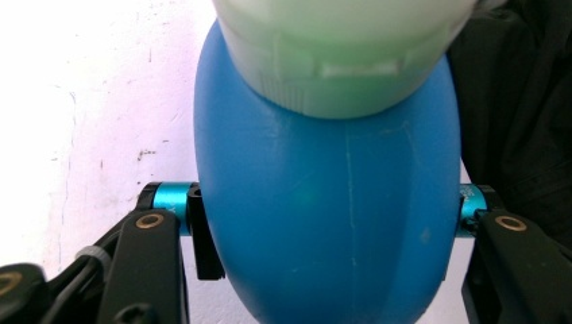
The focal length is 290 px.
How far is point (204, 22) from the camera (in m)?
0.28
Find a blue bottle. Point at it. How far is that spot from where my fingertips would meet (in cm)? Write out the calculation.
Where the fingertips would meet: at (311, 181), depth ≈ 11.4 cm
Blue bottle: at (331, 192), depth ≈ 6.5 cm
Ahead = object depth − fingertip depth = 6.5 − 11.4 = -4.9 cm
Right of the fingertips ≈ 0.0 cm
Down from the fingertips ≈ -0.1 cm
Total distance = √(ahead² + right² + down²) = √((-4.9)² + 0.0² + (-0.1)²) = 4.9 cm
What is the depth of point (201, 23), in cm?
27.9
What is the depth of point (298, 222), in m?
0.07
